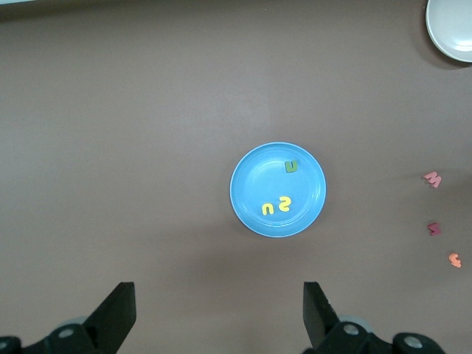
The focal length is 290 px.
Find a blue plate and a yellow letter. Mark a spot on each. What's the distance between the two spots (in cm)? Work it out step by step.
Blue plate: pixel (277, 187), depth ≈ 60.5 cm
Yellow letter: pixel (285, 200), depth ≈ 60.5 cm
Difference in the image plane ≈ 3.3 cm
Depth difference = 60.5 − 60.5 = 0.0 cm
Total distance = √(difference in the image plane² + depth difference²) = √(3.3² + 0.0²) = 3.3 cm
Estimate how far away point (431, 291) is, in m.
0.634
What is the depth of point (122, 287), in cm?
14.3
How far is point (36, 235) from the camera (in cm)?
61.3
